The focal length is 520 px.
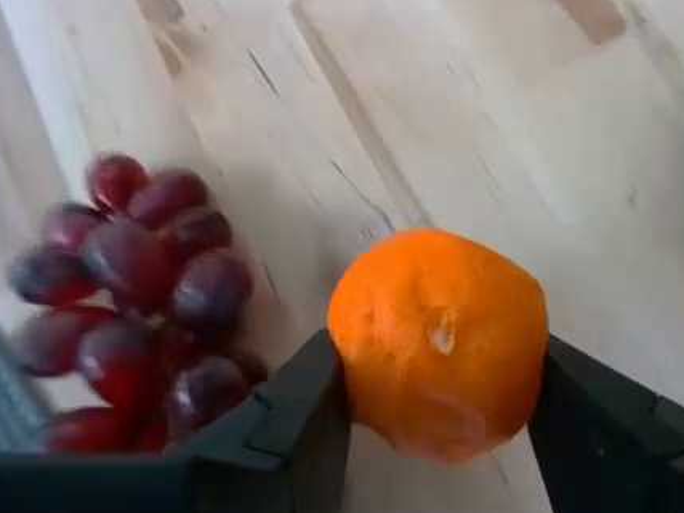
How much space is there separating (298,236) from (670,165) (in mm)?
105

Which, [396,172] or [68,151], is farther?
[68,151]

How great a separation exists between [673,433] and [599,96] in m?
0.111

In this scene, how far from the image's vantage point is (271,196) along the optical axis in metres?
0.155

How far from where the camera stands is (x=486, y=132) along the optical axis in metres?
0.146

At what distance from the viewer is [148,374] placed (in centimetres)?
11.6

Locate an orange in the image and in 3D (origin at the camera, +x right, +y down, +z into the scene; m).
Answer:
(434, 332), at (0.015, 0.012, 0.082)

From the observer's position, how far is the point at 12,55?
7.24 inches

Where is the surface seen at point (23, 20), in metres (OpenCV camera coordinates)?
(-0.106, -0.079, 0.186)

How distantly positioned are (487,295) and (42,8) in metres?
0.183

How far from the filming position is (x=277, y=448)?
0.201ft

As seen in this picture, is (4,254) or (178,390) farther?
(4,254)

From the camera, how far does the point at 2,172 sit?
17.5cm

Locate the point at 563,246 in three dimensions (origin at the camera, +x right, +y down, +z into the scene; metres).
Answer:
(0.060, -0.003, 0.135)

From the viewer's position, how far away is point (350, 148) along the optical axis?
0.503 feet

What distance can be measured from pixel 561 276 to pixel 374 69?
3.23 inches

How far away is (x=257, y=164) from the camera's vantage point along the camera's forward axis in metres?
0.158

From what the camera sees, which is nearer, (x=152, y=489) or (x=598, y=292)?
(x=152, y=489)
